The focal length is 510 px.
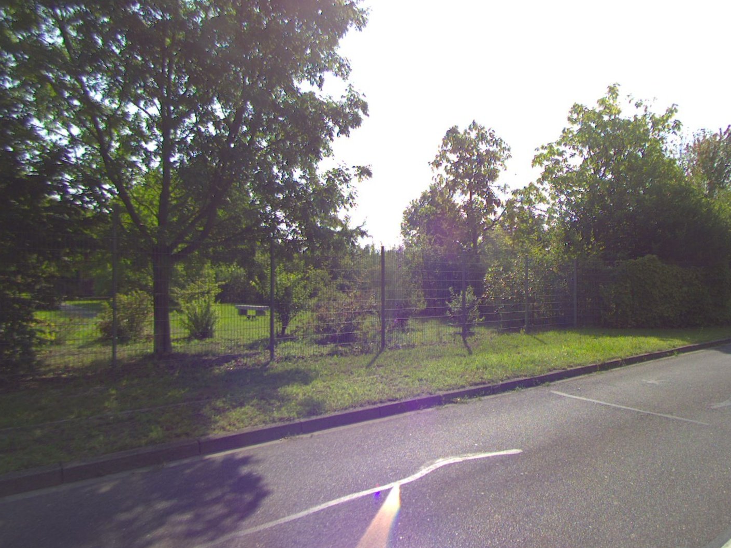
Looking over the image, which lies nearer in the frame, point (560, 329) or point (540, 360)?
point (540, 360)

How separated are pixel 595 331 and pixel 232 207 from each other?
31.9 feet

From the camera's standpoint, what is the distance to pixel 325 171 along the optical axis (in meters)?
10.3

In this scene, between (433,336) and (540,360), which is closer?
(540,360)

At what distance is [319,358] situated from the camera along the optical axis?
9.31 metres

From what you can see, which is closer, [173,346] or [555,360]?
[555,360]

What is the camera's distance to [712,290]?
1571 centimetres

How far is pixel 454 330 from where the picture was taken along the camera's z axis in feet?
47.2

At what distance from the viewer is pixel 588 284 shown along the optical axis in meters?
15.7

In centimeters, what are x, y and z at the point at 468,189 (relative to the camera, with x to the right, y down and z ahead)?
(606, -473, 2983)

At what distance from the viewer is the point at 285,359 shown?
923 cm

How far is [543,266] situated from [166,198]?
40.7ft

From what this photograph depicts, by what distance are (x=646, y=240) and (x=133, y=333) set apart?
56.1 ft

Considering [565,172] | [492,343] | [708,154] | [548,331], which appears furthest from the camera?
[708,154]

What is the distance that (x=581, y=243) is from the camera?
54.3 ft

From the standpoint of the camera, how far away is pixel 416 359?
29.7ft

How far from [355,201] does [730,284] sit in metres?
12.9

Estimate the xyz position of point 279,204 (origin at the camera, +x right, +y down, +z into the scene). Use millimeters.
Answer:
(-1545, -1215, 9444)

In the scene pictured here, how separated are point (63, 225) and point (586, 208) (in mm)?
16091

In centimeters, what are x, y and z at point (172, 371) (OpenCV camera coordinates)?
(-300, 146, 819)

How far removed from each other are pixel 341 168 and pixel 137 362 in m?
4.97

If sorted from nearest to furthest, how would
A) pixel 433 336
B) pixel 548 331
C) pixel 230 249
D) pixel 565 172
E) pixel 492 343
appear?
pixel 230 249 → pixel 492 343 → pixel 433 336 → pixel 548 331 → pixel 565 172

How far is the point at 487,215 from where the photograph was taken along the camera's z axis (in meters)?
28.7
